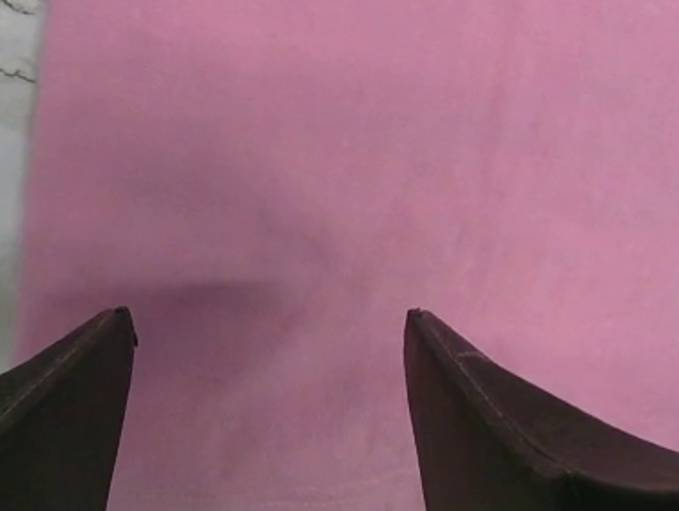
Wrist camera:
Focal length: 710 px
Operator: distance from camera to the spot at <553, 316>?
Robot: 21.3 centimetres
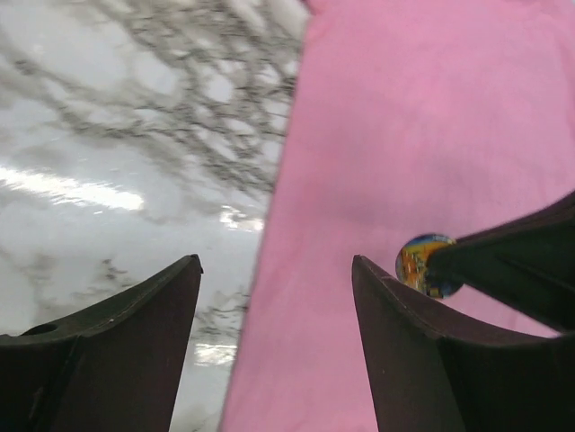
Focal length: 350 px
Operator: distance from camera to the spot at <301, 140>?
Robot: 29.1 centimetres
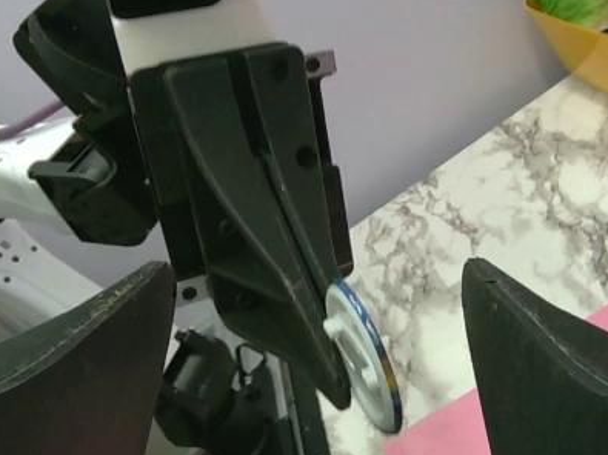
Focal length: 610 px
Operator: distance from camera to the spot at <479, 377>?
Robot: 12.8 centimetres
